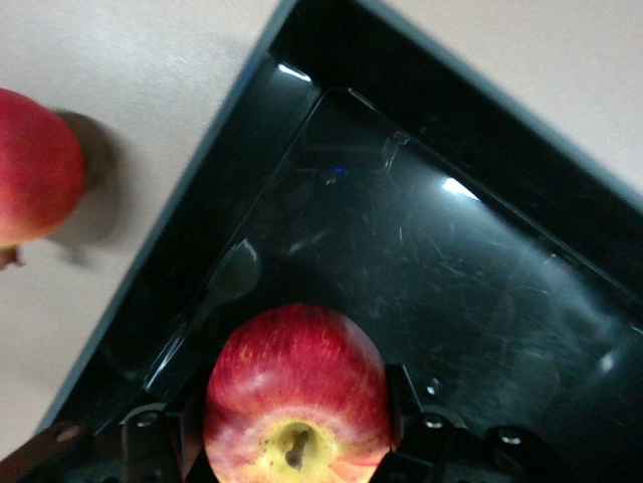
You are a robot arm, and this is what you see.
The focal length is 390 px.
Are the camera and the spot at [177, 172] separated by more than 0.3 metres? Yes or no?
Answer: No.
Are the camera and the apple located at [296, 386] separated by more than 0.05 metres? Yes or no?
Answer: Yes.
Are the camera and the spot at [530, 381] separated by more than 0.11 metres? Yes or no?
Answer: Yes.
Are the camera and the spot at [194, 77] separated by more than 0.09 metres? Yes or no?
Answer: Yes.
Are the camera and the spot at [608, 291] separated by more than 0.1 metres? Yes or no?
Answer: Yes.
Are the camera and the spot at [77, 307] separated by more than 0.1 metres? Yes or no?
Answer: Yes.
